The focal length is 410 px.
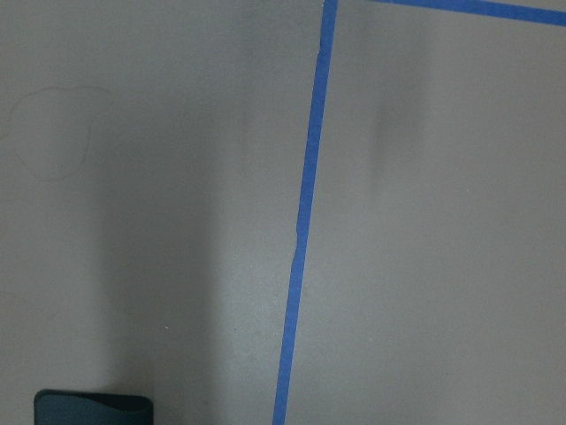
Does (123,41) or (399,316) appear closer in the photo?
(123,41)

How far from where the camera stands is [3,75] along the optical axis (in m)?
0.298

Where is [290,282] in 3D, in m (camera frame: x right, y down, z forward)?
(0.006, 0.057, 0.323)

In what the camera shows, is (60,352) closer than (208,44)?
No

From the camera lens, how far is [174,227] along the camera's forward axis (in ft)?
1.037

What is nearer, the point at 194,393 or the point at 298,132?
the point at 298,132

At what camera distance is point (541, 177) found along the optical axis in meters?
0.314

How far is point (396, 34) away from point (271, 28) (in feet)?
0.299

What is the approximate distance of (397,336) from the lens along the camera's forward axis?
1.084ft

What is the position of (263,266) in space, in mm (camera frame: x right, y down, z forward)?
(-15, 43, 321)

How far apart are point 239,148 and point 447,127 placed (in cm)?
15.8

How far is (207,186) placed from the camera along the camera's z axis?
312 millimetres

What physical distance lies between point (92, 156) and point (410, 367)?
302 millimetres

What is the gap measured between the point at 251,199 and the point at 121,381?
0.184m

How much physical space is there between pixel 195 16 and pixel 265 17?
51 mm

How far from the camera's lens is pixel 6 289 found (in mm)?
321

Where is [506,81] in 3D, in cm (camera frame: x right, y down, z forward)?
(16.7, -9.7, 30.4)

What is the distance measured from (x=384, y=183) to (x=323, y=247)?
0.068m

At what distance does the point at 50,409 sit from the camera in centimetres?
32.9

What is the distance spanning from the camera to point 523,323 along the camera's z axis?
331mm

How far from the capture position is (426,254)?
0.321 m
